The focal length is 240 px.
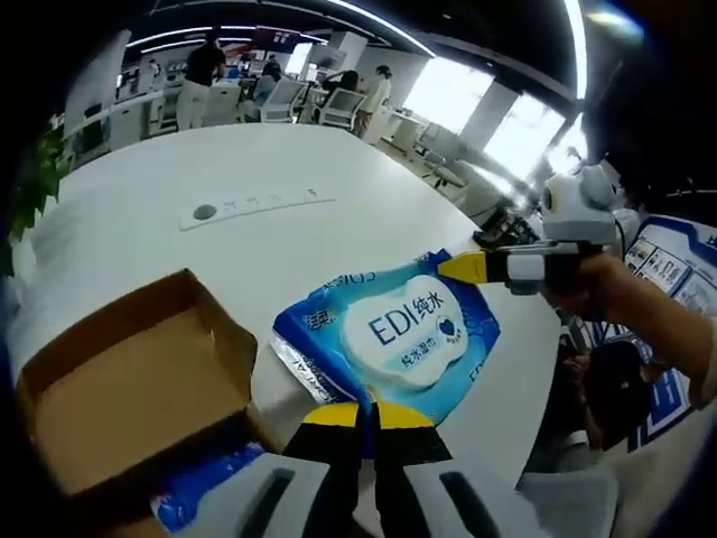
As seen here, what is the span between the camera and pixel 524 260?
155mm

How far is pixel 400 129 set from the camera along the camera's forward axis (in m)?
3.603

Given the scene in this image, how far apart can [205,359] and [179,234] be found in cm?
23.3

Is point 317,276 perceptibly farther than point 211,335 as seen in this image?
Yes

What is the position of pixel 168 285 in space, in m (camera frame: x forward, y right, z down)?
(0.164, -0.191, -0.008)

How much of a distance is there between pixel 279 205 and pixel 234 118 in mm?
2592

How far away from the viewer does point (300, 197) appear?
40.0 cm

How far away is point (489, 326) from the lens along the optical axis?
19.7 centimetres

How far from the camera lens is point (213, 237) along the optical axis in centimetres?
26.9

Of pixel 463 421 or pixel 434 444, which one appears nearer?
pixel 434 444

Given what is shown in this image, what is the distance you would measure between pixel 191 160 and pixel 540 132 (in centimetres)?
460.4

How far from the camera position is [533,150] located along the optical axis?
2.722m

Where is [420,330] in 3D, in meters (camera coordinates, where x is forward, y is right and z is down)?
(0.157, 0.035, 0.025)

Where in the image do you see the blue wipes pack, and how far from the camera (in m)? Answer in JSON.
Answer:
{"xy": [392, 334], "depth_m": 0.146}

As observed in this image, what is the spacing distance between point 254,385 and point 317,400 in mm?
61

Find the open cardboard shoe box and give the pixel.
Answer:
(123, 381)

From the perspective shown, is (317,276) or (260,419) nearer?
(260,419)

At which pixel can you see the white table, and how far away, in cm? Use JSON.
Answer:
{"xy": [280, 224], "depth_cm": 33.5}

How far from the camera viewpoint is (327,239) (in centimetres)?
35.3

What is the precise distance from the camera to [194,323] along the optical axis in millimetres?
174
